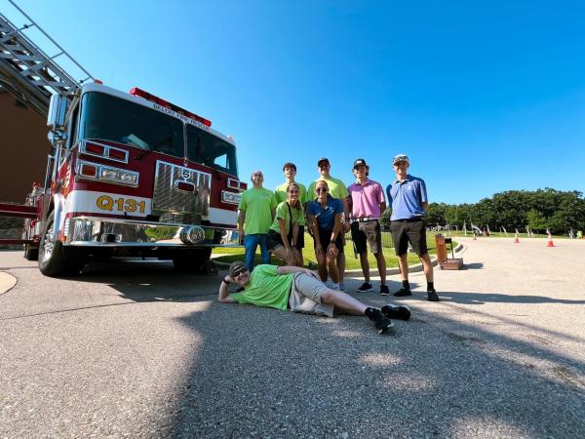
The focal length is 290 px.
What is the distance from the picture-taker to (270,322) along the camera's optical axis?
2.75 m

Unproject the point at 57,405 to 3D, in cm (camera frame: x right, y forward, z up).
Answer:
(-111, 138, -88)

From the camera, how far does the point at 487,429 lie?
1.24m

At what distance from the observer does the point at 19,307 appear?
10.1 feet

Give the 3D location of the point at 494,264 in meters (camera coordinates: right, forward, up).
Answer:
(6.12, 8.83, -1.37)

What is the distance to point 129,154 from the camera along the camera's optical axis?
385 centimetres

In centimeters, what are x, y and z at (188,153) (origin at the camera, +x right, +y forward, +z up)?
(-164, 462, 104)

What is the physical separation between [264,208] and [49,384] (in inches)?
120

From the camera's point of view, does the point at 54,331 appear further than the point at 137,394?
Yes

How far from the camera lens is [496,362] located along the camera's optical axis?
76.2 inches

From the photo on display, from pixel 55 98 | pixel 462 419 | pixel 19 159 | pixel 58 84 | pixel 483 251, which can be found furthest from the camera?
pixel 19 159

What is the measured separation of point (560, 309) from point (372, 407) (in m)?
3.48

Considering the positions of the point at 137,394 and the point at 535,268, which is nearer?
the point at 137,394

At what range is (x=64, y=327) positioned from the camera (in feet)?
8.28

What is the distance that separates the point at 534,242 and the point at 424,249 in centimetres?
2562

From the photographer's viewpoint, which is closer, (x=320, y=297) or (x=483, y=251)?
(x=320, y=297)

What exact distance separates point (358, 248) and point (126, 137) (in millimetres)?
3690

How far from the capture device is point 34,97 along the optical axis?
9094 mm

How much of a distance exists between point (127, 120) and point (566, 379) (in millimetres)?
5136

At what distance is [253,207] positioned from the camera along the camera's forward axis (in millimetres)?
4336

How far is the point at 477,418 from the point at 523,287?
4.88 metres

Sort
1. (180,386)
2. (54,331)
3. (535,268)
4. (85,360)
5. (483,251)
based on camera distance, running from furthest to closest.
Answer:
(483,251)
(535,268)
(54,331)
(85,360)
(180,386)

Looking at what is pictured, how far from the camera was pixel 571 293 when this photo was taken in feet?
14.6
